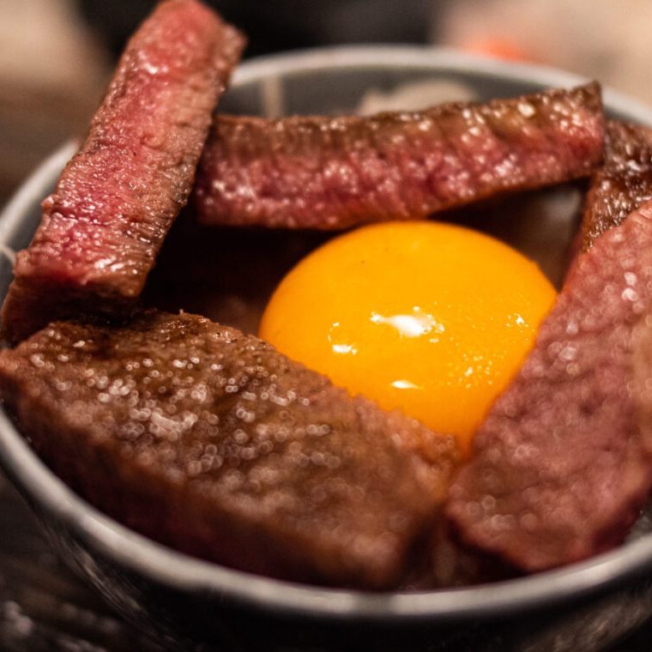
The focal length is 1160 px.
**Give the depth of the raw egg yolk relative to the camera. Answer in a sentence.**
The depth of the raw egg yolk is 158 millimeters.

**Which thing is bigger actually, the raw egg yolk or the grilled steak slice at pixel <392, 159>? Answer in a sentence.**
Physically, out of the grilled steak slice at pixel <392, 159> and the raw egg yolk, the larger is the grilled steak slice.

**The grilled steak slice at pixel <392, 159> width? Answer in a sentence.**
To fit around the grilled steak slice at pixel <392, 159>, the fingers should spread 16 millimeters.

